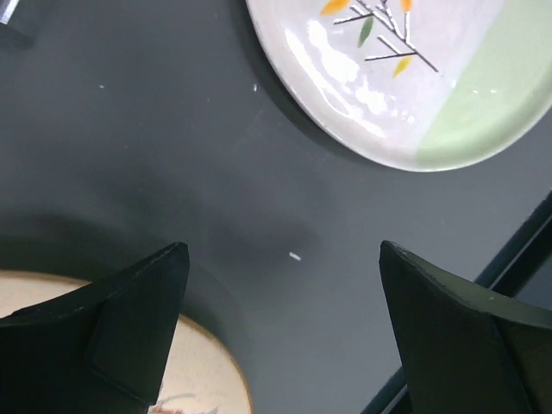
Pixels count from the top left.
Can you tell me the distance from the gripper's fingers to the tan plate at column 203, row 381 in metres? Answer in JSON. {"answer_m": 0.080}
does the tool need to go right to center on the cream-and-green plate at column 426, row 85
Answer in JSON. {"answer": true}
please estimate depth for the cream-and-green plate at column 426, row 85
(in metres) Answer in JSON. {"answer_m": 0.175}
